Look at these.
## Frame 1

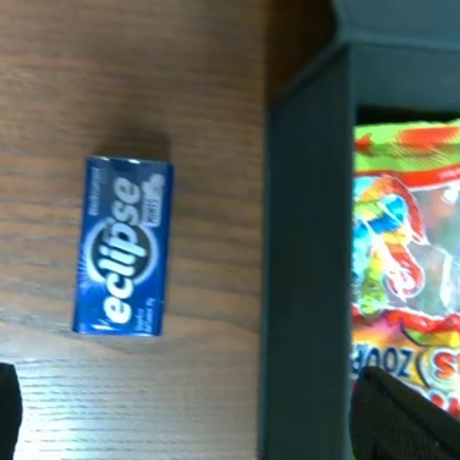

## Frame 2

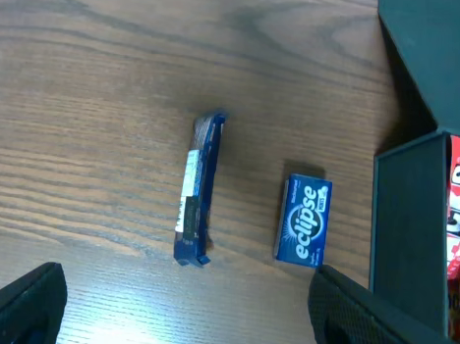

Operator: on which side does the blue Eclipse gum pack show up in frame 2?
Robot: right
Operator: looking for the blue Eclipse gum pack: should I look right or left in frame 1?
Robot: left
